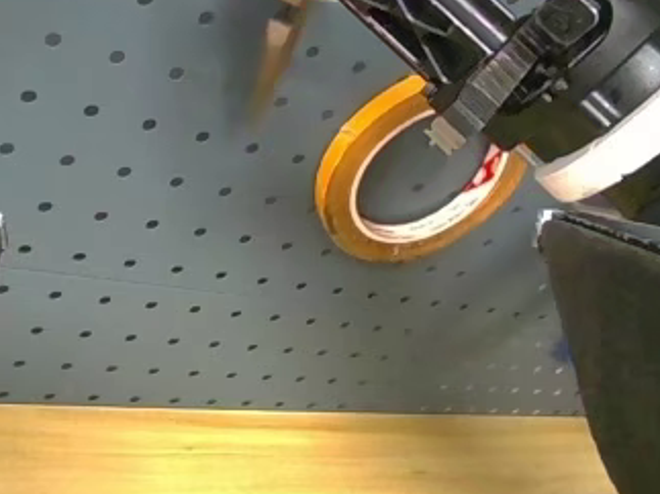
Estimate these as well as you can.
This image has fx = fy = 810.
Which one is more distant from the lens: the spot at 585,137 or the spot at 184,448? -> spot at 184,448
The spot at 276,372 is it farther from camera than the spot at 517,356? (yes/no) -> No
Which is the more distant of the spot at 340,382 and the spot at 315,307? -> spot at 340,382
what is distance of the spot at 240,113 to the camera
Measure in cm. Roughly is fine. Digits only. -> 31
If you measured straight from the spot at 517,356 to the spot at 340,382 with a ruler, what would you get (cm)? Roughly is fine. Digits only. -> 13
